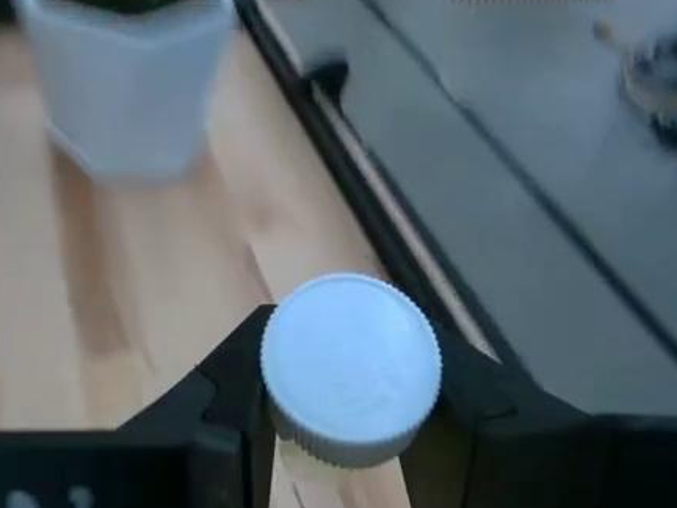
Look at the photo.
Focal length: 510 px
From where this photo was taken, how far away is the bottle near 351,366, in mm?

69 millimeters

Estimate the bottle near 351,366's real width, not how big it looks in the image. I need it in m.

0.025 meters

